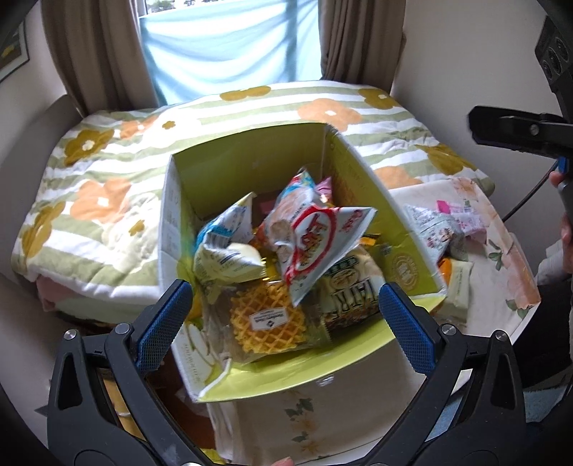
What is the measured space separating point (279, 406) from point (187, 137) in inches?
35.60

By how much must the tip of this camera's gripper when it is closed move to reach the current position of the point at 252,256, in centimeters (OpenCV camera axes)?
(-3.3, 0.3, 9.3)

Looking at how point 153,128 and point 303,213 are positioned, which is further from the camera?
point 153,128

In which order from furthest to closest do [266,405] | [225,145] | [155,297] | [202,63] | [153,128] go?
[202,63]
[153,128]
[155,297]
[225,145]
[266,405]

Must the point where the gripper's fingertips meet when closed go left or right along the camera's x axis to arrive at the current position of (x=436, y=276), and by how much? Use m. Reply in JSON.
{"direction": "right", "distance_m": 0.150}

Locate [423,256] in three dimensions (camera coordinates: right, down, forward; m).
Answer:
(0.143, 0.038, 0.192)

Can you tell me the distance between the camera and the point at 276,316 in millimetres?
221

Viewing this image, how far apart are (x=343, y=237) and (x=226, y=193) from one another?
0.22 meters

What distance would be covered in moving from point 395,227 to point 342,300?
10.1cm

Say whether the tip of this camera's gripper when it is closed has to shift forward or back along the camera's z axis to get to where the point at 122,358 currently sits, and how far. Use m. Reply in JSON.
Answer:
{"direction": "back", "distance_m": 0.086}

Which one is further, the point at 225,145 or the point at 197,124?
the point at 197,124

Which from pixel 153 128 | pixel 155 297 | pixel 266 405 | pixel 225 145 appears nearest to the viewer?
pixel 266 405

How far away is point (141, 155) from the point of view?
2.412 ft

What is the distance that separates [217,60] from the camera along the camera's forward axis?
104.1cm

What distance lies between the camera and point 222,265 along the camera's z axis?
0.724 feet

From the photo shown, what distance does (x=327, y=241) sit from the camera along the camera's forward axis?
19.4 centimetres

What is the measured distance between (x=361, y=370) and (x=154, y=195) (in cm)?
70.1

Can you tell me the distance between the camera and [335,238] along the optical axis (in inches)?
7.63

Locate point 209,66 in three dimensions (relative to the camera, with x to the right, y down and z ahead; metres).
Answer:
(-0.468, -0.945, 1.060)

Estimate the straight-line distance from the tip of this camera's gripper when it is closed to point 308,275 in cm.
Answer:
7.3

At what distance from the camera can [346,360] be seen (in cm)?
14.5

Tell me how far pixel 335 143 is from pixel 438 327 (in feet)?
0.98

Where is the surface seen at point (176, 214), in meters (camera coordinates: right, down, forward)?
(-0.131, -0.006, 0.243)

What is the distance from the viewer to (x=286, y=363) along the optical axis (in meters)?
0.21

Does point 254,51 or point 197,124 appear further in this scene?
point 254,51

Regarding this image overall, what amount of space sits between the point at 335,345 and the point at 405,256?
0.412 ft

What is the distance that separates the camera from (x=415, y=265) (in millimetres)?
204
